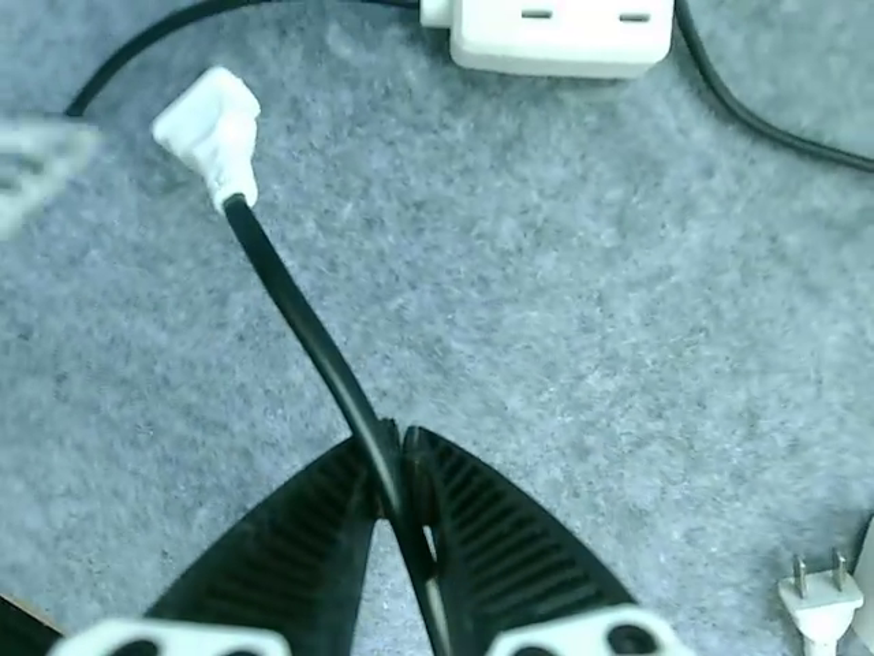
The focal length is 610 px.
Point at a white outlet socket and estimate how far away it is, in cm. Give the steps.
Position in the image: (560, 28)
Opposite edges: (449, 39), (671, 39)
Span in pixels = 671 − 449 = 222 px
Physical span ≈ 5.0 cm
Distance from the camera = focal length × physical span ÷ span in pixels = 610 × 5.0 ÷ 222 = 13.7 cm
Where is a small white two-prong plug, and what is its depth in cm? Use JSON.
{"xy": [208, 130], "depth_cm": 13.4}
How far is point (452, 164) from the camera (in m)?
0.165
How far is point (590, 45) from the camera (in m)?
0.139
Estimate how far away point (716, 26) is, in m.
0.157
